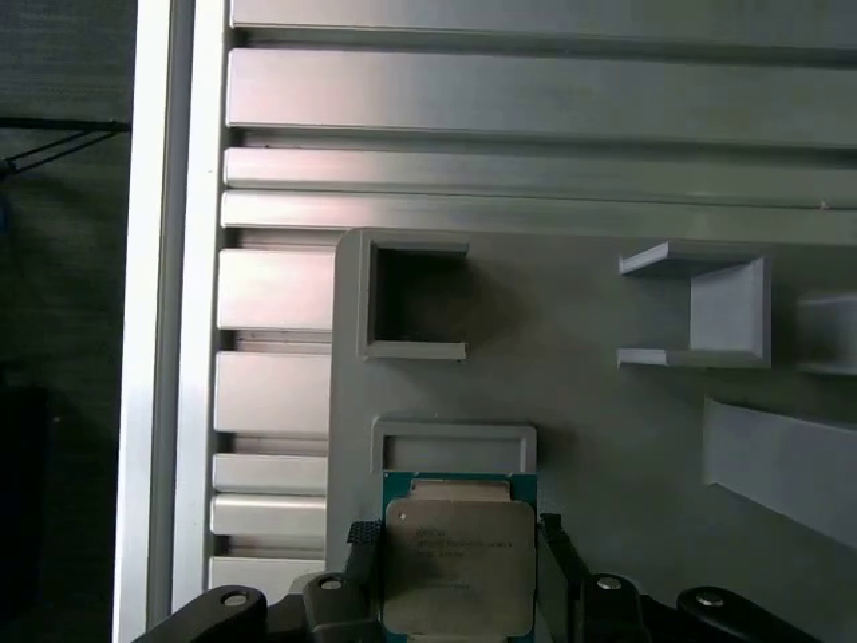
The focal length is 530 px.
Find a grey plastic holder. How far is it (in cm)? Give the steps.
Position in the image: (727, 328)
Opposite edges: (694, 366), (696, 242)
Size in the image = √((696 − 694)² + (366 − 242)²) = 124 px
True size ≈ 3.8 cm
Distance from the camera = focal length × true size / size in the image = 530 × 3.8 / 124 = 16.2 cm
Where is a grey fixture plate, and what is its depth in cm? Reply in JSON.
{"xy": [542, 308], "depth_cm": 20.1}
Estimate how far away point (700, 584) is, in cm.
19.9
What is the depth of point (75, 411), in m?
1.05
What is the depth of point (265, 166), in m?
0.21
